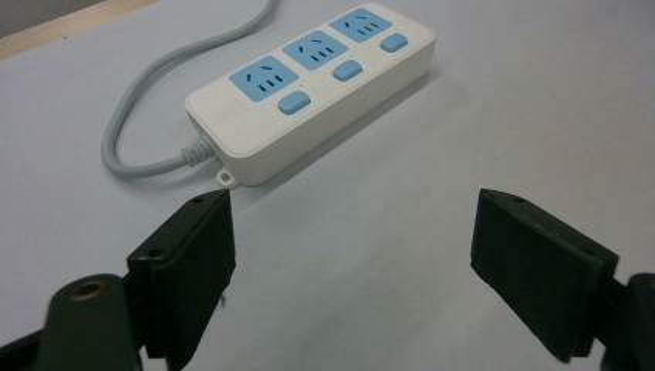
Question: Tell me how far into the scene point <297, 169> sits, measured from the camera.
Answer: Depth: 208 mm.

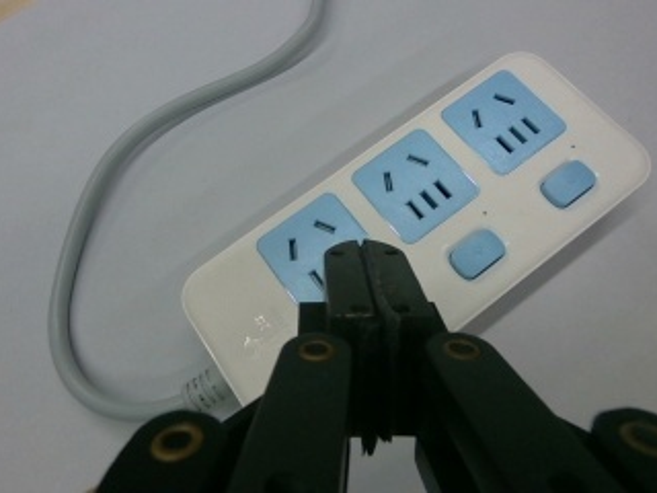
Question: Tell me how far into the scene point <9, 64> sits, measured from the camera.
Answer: Depth: 233 mm.

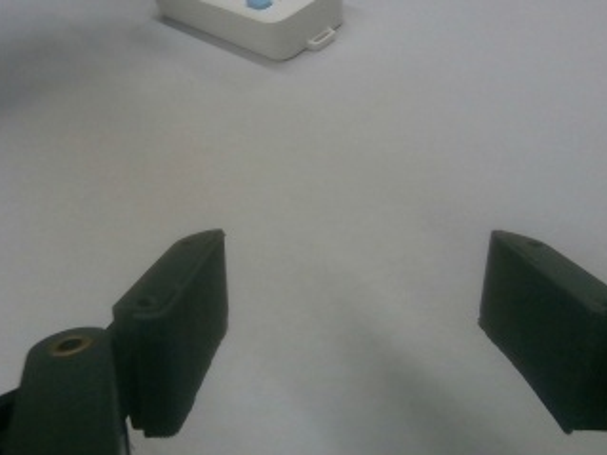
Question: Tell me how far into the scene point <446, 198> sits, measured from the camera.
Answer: Depth: 192 mm.

